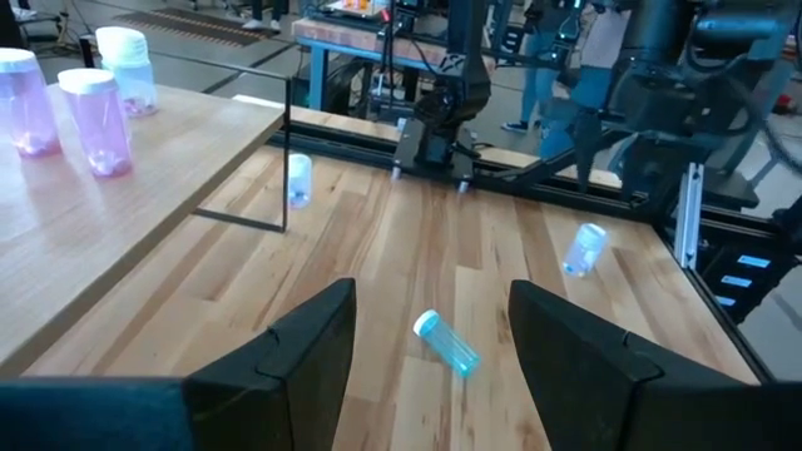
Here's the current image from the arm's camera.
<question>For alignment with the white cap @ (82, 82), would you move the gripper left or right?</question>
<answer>left</answer>
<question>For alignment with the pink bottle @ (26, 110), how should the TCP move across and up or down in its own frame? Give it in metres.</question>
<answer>0.244 left, 0.039 up</answer>
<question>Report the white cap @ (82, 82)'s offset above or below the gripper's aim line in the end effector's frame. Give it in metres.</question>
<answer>0.056 up</answer>
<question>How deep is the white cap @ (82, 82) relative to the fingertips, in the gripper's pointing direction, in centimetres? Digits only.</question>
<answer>14.2</answer>
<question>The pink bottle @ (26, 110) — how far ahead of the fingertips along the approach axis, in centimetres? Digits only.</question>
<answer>16.2</answer>
